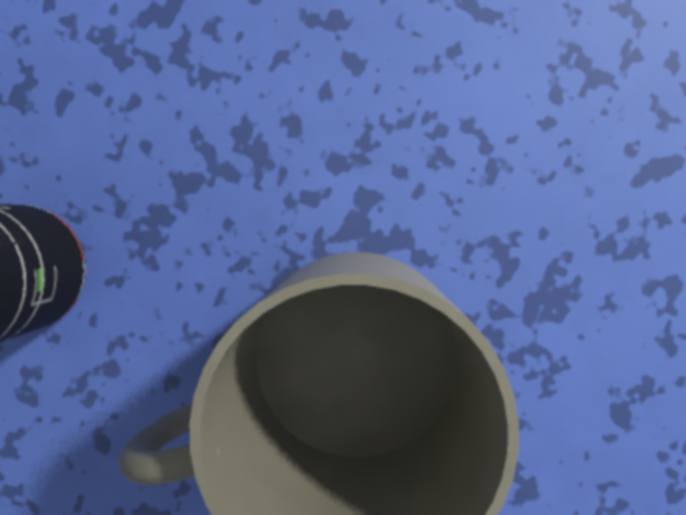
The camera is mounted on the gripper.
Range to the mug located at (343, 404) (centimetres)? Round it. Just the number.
27

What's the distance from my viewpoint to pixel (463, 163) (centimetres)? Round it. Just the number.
26

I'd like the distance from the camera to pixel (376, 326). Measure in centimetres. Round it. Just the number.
26

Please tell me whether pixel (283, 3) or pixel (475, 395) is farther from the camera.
pixel (283, 3)

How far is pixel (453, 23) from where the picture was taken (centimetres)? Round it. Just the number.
26

